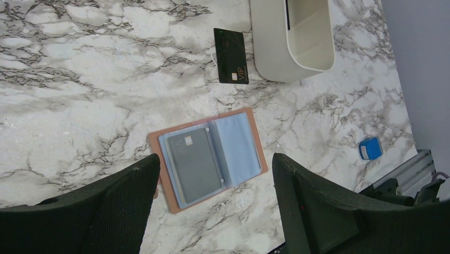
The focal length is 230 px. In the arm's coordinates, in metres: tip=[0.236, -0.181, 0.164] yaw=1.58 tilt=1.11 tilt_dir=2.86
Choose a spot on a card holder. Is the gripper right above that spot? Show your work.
Card holder: pixel (237, 148)
Going straight down, the gripper lands at: (158, 162)
Offset right in the image ≈ 0.108 m
Offset up in the image ≈ 0.020 m
Image right, in the arm's axes = (cos(yaw), sin(yaw)) = (cos(1.58), sin(1.58)) = (-0.009, 1.000)
Image up, in the arm's axes = (-sin(yaw), cos(yaw)) = (-1.000, -0.009)
Move = offset right · image right + offset up · image up = 0.108 · (-0.009, 1.000) + 0.020 · (-1.000, -0.009) = (-0.021, 0.108) m
Target = tip + move = (0.236, -0.181) + (-0.021, 0.108) = (0.215, -0.073) m
Length of the move = √((-0.021)² + 0.108²) = 0.110 m
Lined up (within 0.02 m)? 0.110 ≥ 0.02, so no
